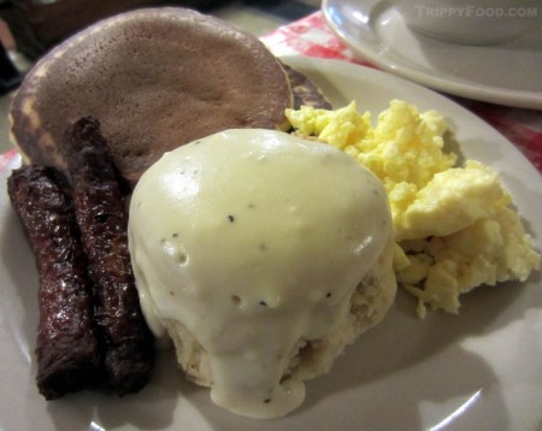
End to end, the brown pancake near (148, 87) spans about 0.107 meters.
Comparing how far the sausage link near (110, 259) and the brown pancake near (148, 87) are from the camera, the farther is the brown pancake.
